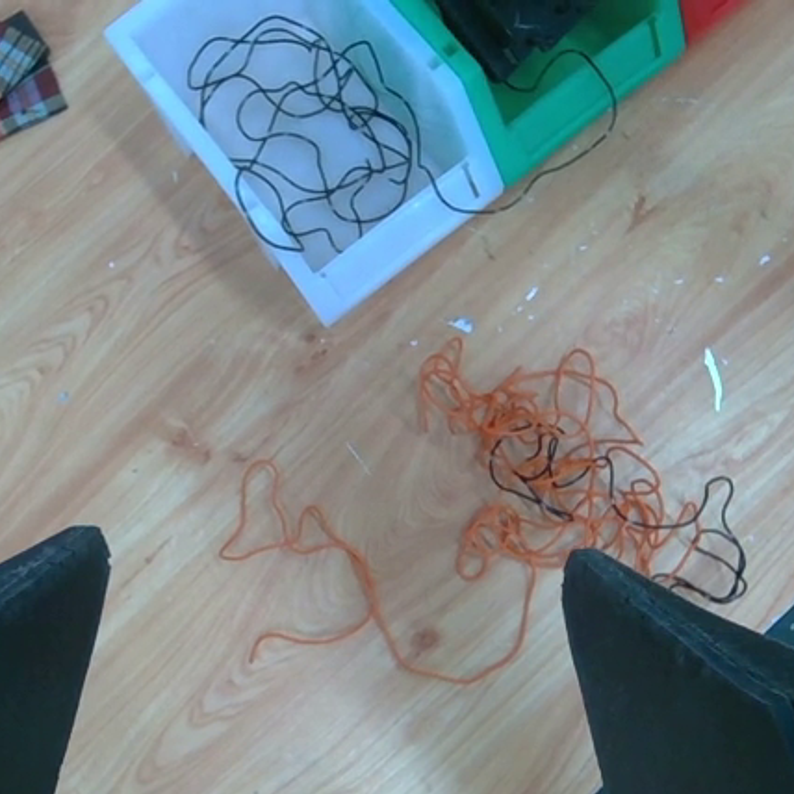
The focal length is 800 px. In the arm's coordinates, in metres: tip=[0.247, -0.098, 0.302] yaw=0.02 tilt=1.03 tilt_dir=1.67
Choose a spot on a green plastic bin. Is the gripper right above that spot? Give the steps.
Green plastic bin: at (542, 119)
Going straight down, the gripper lands at: (405, 571)
Offset right in the image ≈ 0.072 m
Offset up in the image ≈ 0.231 m
Image right, in the arm's axes = (cos(yaw), sin(yaw)) = (cos(0.02), sin(0.02)) = (1.000, 0.020)
Image up, in the arm's axes = (-sin(yaw), cos(yaw)) = (-0.020, 1.000)
Move = offset right * image right + offset up * image up = 0.072 * (1.000, 0.020) + 0.231 * (-0.020, 1.000) = (0.067, 0.232) m
New position = tip + move = (0.247, -0.098) + (0.067, 0.232) = (0.314, 0.134) m
Distance to move = sqrt(0.067^2 + 0.232^2) = 0.241 m
Lined up (within 0.02 m)? 0.241 >= 0.02, so no
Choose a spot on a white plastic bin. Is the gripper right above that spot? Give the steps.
White plastic bin: at (455, 147)
Going straight down, the gripper lands at: (405, 571)
Offset right in the image ≈ 0.027 m
Offset up in the image ≈ 0.216 m
Image right, in the arm's axes = (cos(yaw), sin(yaw)) = (cos(0.02), sin(0.02)) = (1.000, 0.020)
Image up, in the arm's axes = (-sin(yaw), cos(yaw)) = (-0.020, 1.000)
Move = offset right * image right + offset up * image up = 0.027 * (1.000, 0.020) + 0.216 * (-0.020, 1.000) = (0.023, 0.217) m
New position = tip + move = (0.247, -0.098) + (0.023, 0.217) = (0.270, 0.119) m
Distance to move = sqrt(0.023^2 + 0.217^2) = 0.218 m
Lined up (within 0.02 m)? 0.218 >= 0.02, so no
